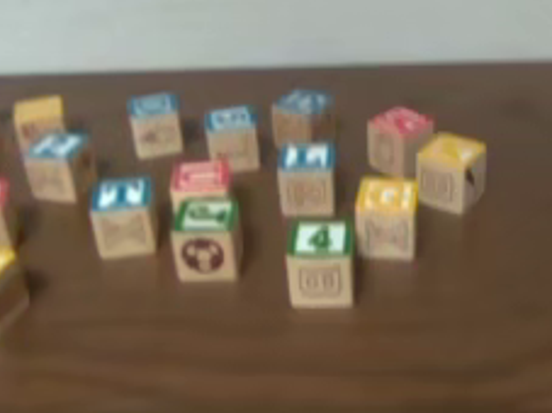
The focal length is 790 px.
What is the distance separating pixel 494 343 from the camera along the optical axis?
13.80 inches

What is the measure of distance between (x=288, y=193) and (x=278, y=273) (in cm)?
5.3

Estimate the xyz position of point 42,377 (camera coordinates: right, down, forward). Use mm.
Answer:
(-102, 75, 360)

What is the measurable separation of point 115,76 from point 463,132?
0.285 m

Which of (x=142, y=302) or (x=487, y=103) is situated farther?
(x=487, y=103)

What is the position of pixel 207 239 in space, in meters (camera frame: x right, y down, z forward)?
(-0.032, 0.016, 0.394)

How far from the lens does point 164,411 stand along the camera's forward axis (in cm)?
33.7

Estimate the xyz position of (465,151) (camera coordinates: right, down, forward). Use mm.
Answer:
(105, -30, 429)

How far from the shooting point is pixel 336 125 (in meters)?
0.538

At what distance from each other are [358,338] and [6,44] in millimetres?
425

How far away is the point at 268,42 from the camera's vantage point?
2.028 feet

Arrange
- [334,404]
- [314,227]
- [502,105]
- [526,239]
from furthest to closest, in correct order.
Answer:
[502,105], [526,239], [314,227], [334,404]

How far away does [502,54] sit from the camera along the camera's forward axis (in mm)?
602

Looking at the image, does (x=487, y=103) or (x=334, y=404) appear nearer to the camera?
(x=334, y=404)

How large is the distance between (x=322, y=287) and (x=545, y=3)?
0.332 metres

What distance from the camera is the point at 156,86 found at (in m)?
0.612

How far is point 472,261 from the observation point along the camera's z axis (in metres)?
0.402

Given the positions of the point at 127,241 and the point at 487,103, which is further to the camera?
the point at 487,103

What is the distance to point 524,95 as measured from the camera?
1.813 feet

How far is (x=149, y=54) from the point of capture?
0.635 meters

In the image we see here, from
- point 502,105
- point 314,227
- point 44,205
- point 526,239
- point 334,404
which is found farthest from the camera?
point 502,105

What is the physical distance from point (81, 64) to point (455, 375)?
430 millimetres

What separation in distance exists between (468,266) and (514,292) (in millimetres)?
30
